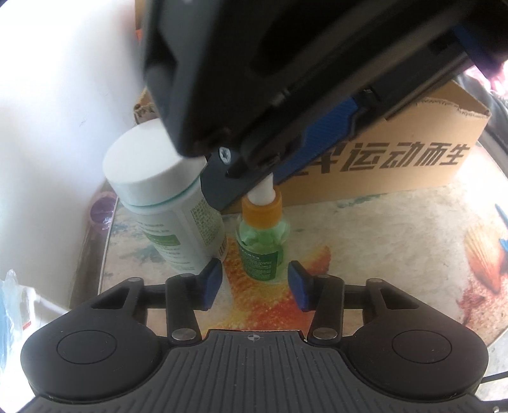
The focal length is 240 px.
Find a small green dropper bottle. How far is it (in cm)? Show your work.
Position in the image: (263, 230)
Endpoints: (238, 222), (289, 231)
Apparent span = √((289 - 238)² + (231 - 222)²) = 52 px
Real span ≈ 2.8 cm
Depth = focal length × real span / apparent span = 240 × 2.8 / 52 = 12.9 cm
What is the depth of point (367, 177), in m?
0.182
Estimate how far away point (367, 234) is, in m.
0.184
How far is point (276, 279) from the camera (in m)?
0.166
